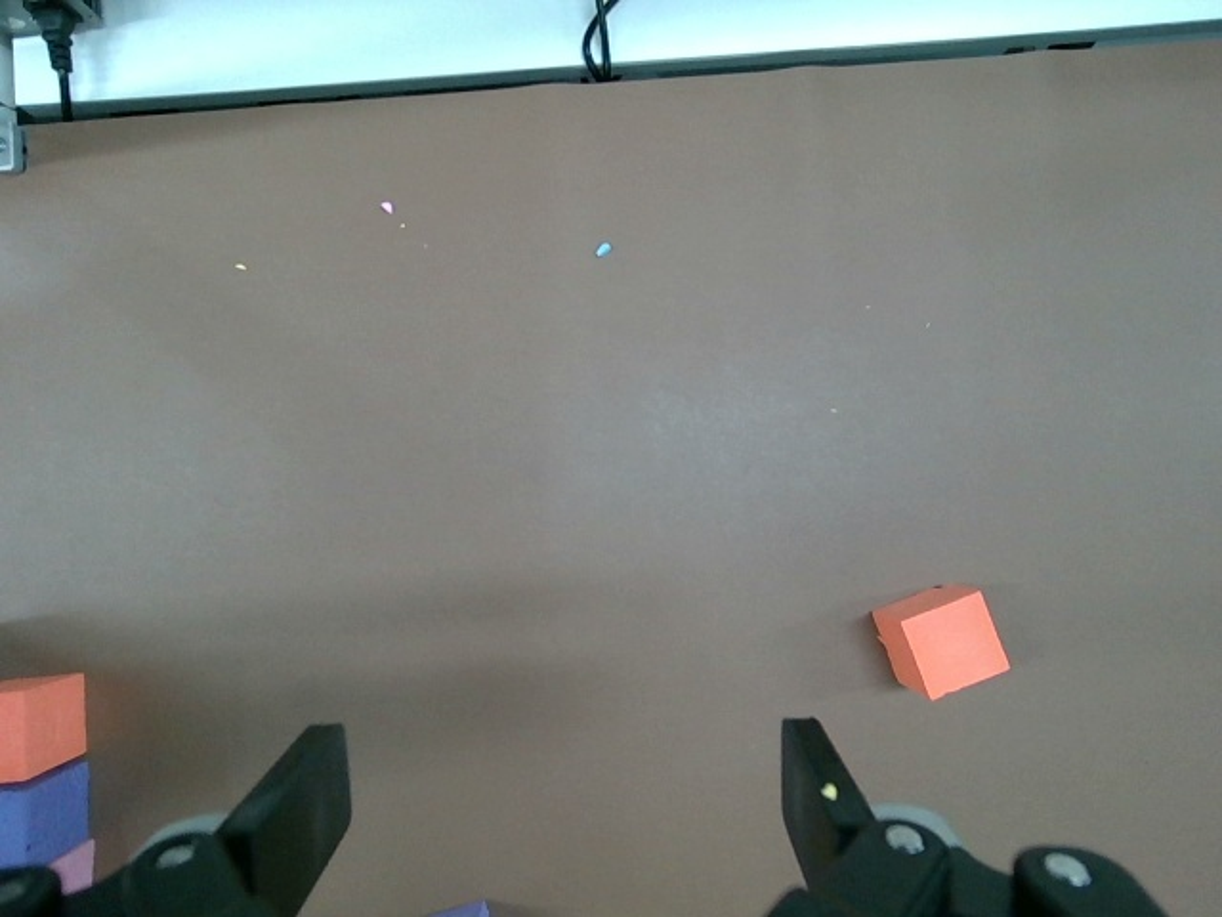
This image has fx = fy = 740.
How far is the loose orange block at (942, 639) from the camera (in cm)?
51.6
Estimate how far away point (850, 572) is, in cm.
57.5
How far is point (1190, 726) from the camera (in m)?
0.569
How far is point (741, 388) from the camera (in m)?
0.583
